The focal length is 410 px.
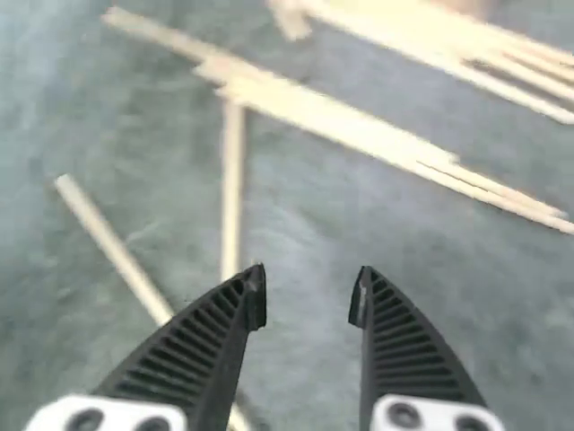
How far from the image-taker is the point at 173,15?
228mm

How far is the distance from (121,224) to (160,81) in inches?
3.14

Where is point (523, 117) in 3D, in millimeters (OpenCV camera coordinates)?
(125, -49, 212)

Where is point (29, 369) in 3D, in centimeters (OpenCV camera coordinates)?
(-12.6, 7.8, 20.2)

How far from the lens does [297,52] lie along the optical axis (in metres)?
0.221

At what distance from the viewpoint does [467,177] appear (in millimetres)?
208

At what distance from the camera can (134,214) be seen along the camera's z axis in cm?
21.2

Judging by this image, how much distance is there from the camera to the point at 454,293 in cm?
20.1

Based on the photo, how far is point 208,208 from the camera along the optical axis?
0.211 meters

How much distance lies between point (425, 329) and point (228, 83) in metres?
0.167

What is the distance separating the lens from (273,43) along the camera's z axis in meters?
0.222

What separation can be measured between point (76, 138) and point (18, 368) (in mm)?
120

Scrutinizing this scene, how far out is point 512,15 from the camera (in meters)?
0.219

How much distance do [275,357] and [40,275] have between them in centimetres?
12.6

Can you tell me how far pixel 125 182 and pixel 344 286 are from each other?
0.413ft

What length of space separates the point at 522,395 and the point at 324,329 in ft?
0.323

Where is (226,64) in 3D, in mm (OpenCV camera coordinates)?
(-31, -80, 221)

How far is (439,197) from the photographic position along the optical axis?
0.208m
